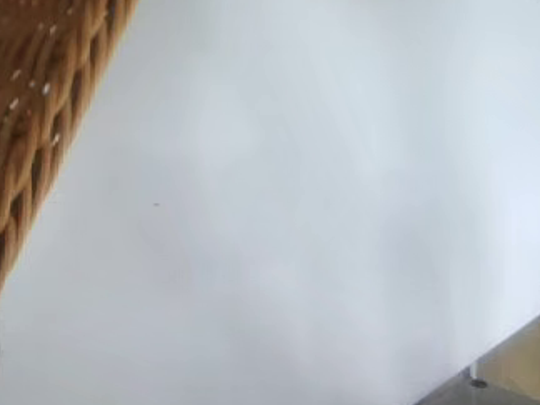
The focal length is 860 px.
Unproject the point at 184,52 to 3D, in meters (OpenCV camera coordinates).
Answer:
(-0.038, -0.066, 0.378)

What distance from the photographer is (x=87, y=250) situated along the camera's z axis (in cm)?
35.8

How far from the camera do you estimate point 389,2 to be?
18.73 inches

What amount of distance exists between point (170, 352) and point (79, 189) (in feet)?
0.31

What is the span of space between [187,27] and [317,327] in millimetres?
184

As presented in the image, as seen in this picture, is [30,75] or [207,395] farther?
[207,395]

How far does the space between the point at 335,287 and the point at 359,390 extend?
69 millimetres

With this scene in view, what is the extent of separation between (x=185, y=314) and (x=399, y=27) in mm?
206

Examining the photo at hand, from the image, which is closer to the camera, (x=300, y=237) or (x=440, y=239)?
(x=300, y=237)

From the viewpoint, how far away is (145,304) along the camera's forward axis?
1.263ft

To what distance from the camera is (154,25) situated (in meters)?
0.36

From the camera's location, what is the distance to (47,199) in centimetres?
34.0

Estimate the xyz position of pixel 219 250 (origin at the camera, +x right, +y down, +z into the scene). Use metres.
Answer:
(-0.024, 0.023, 0.412)

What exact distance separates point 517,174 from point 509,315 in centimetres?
10.1

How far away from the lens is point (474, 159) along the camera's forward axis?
562mm

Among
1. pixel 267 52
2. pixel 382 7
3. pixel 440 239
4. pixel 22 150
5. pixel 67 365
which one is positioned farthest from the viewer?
pixel 440 239

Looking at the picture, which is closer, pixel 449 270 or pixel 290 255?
pixel 290 255

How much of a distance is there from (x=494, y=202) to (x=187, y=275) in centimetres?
27.1

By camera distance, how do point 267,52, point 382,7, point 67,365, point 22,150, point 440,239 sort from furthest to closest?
1. point 440,239
2. point 382,7
3. point 267,52
4. point 67,365
5. point 22,150

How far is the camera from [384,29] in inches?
18.77

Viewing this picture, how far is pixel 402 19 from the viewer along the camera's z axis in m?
0.49

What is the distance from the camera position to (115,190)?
36.4 cm

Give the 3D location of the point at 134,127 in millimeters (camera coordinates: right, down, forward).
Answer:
(-58, -32, 365)
